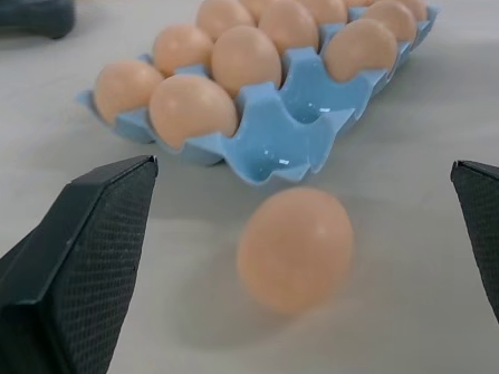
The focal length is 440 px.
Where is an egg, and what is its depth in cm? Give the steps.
Pixel: (366, 46)
Endpoints: (322, 58), (395, 38)
Size in the image = sqrt((395 - 322)^2 + (58 - 38)^2) = 76 px
True size ≈ 4.3 cm
Distance = focal length * true size / size in the image = 440 * 4.3 / 76 = 24.9 cm
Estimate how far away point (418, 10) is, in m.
0.32
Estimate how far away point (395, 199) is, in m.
0.20
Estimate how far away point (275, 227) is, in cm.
14.6
